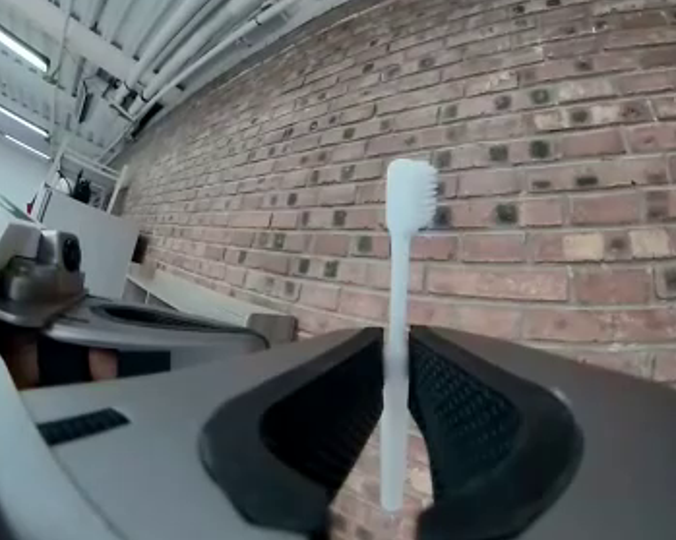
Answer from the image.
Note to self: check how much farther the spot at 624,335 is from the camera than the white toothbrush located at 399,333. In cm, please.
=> By about 18.3 cm.
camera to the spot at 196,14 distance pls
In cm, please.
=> Its depth is about 114.1 cm.
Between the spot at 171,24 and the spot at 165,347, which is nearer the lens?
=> I'd say the spot at 165,347.
